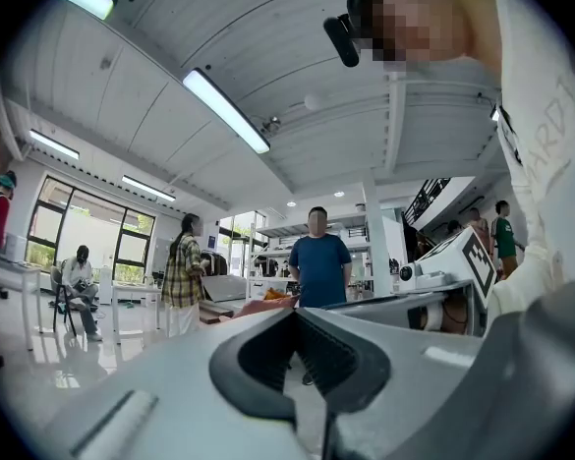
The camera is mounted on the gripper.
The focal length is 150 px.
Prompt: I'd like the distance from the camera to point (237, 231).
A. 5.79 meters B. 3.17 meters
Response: A

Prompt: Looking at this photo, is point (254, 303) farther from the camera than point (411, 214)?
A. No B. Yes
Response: A

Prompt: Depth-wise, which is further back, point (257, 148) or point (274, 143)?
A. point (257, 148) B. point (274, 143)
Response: B

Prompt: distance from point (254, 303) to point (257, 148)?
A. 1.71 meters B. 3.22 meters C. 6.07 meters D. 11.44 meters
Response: A

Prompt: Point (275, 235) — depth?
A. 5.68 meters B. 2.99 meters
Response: B

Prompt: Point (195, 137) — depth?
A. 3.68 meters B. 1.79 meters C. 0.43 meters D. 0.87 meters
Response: B

